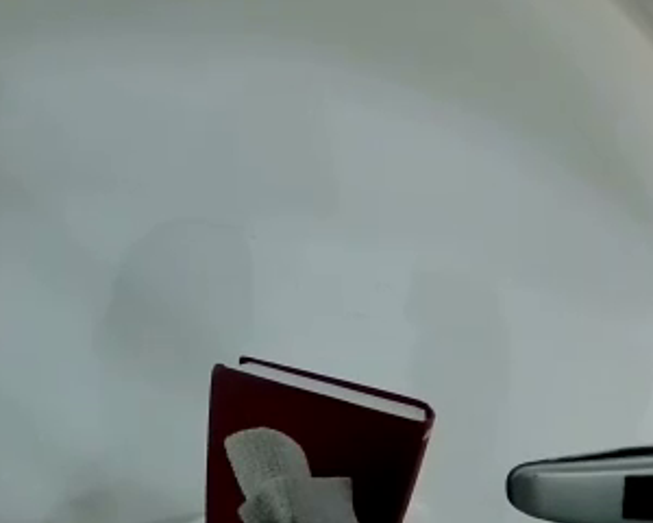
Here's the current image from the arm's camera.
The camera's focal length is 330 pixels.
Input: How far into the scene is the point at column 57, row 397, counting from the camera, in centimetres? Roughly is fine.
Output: 34 centimetres from the camera.
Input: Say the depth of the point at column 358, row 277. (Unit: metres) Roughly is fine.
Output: It's 0.49 metres away.
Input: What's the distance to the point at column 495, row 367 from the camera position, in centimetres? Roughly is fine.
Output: Estimated at 55 centimetres.
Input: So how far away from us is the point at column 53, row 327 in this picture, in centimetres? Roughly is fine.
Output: I'd estimate 36 centimetres.
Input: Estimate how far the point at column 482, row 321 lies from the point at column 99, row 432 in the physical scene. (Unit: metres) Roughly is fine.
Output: It comes to 0.64 metres.
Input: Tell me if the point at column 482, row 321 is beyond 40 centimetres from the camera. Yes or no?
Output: Yes
